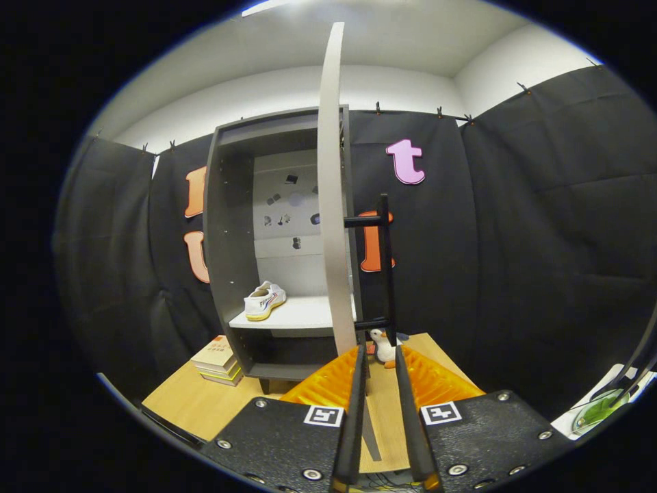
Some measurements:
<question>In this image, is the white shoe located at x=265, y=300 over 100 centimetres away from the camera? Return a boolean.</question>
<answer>False</answer>
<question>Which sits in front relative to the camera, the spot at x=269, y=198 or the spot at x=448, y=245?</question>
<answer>The spot at x=269, y=198</answer>
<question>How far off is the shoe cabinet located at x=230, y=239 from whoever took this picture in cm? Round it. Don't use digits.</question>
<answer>Sixty centimetres</answer>
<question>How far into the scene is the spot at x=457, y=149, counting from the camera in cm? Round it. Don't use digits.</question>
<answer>Ninety-three centimetres</answer>
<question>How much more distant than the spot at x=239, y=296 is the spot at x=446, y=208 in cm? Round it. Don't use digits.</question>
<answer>Thirty-three centimetres</answer>
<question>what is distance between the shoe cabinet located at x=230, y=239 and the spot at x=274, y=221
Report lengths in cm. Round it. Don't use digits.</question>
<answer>Twenty-one centimetres</answer>
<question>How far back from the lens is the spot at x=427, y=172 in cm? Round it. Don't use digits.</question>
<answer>Ninety-five centimetres</answer>
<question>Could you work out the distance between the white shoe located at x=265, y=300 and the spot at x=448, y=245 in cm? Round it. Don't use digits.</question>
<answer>Eighty-four centimetres</answer>
